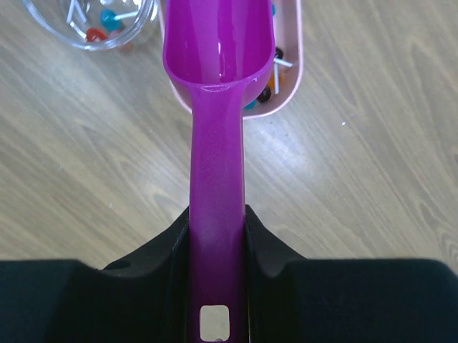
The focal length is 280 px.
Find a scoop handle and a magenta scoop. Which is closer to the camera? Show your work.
Scoop handle: at (217, 199), depth ≈ 10.7 cm
Magenta scoop: at (220, 46), depth ≈ 15.2 cm
Compare the depths: 10.7 < 15.2
Closer to the camera: scoop handle
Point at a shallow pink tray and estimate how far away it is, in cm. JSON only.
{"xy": [287, 18], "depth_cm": 23.1}
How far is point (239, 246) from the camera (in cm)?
10.6
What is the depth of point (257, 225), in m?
0.111
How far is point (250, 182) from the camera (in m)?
0.288
